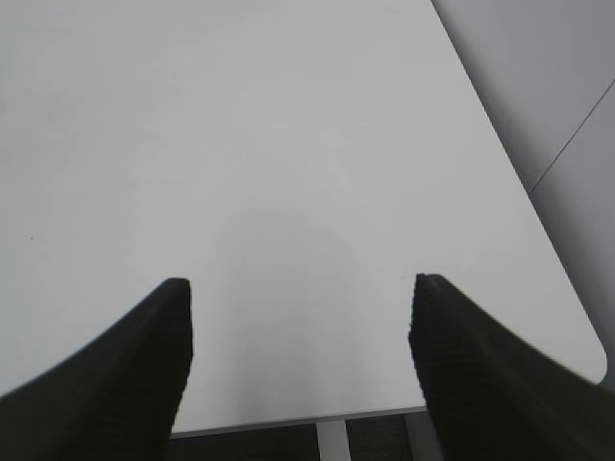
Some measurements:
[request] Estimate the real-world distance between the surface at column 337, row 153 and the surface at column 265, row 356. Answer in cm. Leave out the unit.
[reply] 21.6
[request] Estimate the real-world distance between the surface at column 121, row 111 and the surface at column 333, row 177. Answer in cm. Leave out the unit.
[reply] 22.3
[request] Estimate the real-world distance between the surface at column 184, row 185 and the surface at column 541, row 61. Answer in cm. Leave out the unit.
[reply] 37.8
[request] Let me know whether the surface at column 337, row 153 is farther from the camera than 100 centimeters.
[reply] no
